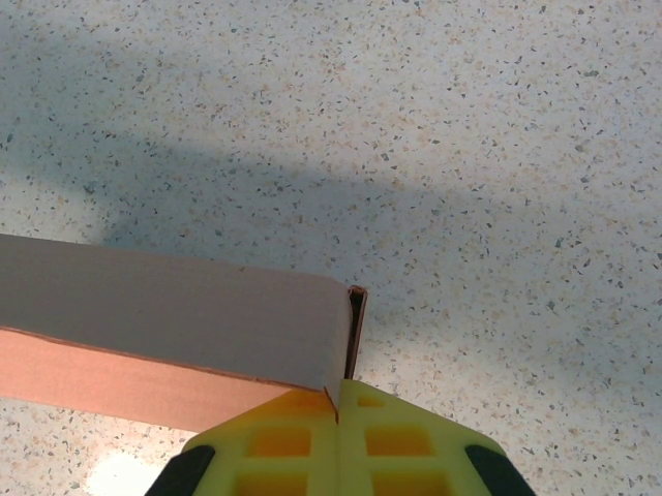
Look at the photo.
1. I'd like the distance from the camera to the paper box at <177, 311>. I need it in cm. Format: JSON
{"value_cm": 9.1}
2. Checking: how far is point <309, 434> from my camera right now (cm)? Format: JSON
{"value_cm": 7.0}
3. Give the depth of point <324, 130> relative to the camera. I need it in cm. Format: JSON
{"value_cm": 22.3}
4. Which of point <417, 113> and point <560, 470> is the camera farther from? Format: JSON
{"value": "point <417, 113>"}
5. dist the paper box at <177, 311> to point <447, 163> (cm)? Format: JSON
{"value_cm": 16.7}
